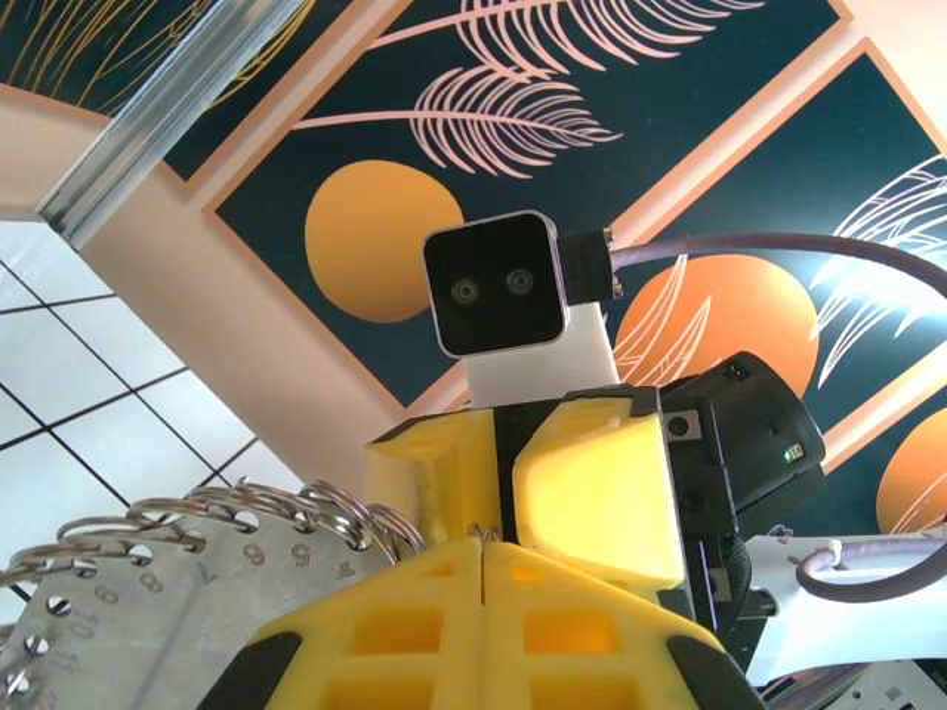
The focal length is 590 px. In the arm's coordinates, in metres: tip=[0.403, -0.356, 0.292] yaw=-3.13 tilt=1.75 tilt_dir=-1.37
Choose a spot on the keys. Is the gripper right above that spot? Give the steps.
Keys: at (179, 607)
Spot straight below the gripper: below the picture
Offset right in the picture ≈ -0.028 m
Offset up in the picture ≈ 0.011 m
Picture right, in the arm's axes = (cos(yaw), sin(yaw)) = (cos(-3.13), sin(-3.13)) = (-1.000, -0.012)
Picture up, in the arm's axes = (-sin(yaw), cos(yaw)) = (0.012, -1.000)
Move = offset right × picture right + offset up × picture up = -0.028 × (-1.000, -0.012) + 0.011 × (0.012, -1.000) = (0.028, -0.011) m
Target = tip + move = (0.403, -0.356) + (0.028, -0.011) = (0.431, -0.367) m
Distance to move = √(0.028² + (-0.011)²) = 0.030 m
Lined up (within 0.02 m)? 0.030 ≥ 0.02, so no
